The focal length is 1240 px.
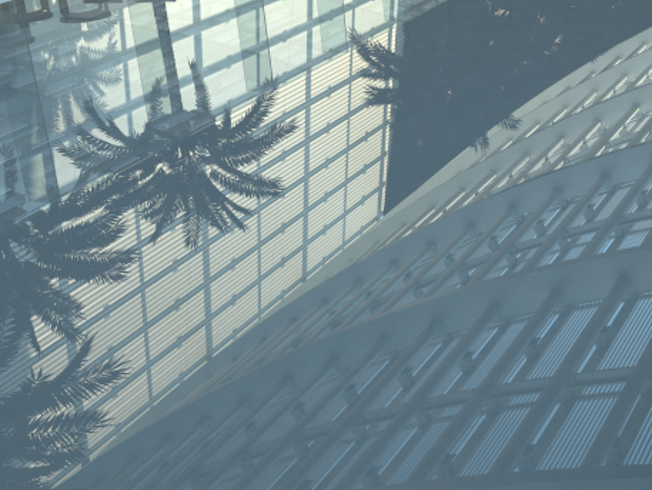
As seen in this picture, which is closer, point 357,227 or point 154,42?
point 357,227

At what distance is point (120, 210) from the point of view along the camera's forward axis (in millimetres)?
6087

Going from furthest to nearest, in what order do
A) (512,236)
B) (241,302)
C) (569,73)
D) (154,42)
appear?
1. (154,42)
2. (569,73)
3. (512,236)
4. (241,302)

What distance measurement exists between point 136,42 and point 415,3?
2.37 metres

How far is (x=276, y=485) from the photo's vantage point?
3471mm

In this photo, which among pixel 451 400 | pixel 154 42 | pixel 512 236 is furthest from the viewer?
pixel 154 42

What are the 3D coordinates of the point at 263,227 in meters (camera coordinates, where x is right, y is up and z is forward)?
(-0.28, 0.07, 5.62)

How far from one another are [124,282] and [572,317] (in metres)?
1.88

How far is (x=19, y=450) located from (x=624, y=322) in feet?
6.73

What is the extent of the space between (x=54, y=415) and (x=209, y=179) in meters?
2.56

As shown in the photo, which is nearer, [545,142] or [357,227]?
[357,227]

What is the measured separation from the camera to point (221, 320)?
4.65 m

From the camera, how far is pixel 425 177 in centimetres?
607

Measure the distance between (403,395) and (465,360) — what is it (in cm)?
30

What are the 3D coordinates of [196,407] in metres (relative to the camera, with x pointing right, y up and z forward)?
(-0.42, -0.52, 3.99)

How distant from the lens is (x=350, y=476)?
3469mm

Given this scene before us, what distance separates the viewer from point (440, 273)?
4865 millimetres

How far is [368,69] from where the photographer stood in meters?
8.52

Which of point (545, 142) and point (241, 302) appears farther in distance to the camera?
point (545, 142)

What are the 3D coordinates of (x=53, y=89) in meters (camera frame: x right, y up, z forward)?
(-1.90, 1.07, 8.96)

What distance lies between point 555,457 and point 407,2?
26.0 feet

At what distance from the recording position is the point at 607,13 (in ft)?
31.2

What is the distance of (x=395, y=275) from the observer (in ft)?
16.1
